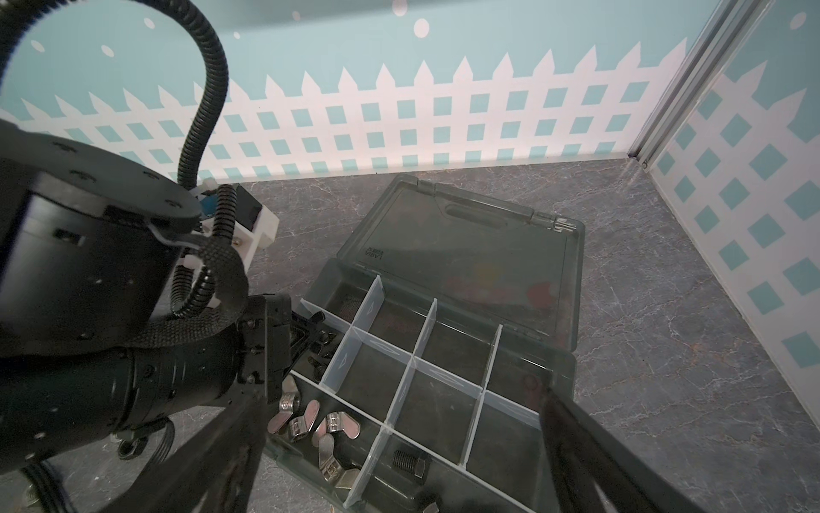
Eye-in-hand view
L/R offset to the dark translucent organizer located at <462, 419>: 6.1 centimetres to the right
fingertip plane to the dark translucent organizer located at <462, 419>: 13.3 centimetres
